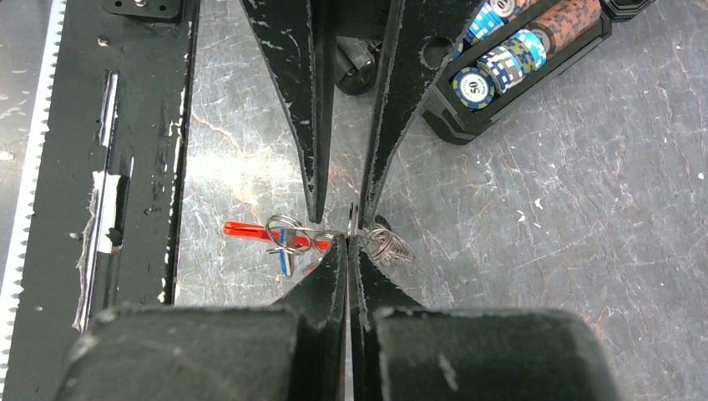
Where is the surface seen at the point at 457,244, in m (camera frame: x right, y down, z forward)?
(0.102, 0.042, 0.352)

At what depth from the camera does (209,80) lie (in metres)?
0.350

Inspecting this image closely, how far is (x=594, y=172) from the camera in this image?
385 mm

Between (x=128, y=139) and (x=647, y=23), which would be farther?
(x=647, y=23)

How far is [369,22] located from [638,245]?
0.397 metres

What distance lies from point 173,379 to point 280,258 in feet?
0.995

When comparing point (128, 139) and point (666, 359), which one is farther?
point (666, 359)

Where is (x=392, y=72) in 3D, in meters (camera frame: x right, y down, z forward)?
(0.011, -0.036, 0.101)

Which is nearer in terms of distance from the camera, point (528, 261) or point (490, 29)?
point (490, 29)

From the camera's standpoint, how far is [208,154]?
0.338m

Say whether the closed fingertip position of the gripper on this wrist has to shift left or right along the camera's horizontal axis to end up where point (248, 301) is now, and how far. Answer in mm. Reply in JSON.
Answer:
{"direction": "left", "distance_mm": 91}

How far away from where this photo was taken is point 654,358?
1.172 ft

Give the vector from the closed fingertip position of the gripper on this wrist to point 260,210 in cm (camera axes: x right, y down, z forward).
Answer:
(-8.4, -0.8, 18.5)

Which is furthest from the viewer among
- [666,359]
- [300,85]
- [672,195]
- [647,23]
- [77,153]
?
[647,23]

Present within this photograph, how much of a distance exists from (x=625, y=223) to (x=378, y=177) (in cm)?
37.6

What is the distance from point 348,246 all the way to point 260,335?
0.100m

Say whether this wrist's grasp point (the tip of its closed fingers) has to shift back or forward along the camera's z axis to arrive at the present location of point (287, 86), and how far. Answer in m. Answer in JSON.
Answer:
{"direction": "back", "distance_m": 0.043}

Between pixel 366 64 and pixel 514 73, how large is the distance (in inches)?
5.25

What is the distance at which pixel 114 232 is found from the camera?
31.4 cm

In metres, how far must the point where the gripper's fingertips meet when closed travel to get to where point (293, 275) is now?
0.197

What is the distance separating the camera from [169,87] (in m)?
0.342

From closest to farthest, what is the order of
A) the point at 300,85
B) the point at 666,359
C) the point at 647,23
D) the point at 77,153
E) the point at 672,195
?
the point at 300,85 → the point at 77,153 → the point at 666,359 → the point at 672,195 → the point at 647,23

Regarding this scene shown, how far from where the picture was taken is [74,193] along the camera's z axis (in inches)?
12.34

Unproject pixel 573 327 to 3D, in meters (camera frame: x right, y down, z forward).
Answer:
(0.020, 0.011, 0.032)

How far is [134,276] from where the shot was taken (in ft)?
1.019

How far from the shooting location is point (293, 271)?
1.076 feet

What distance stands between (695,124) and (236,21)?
0.522 meters
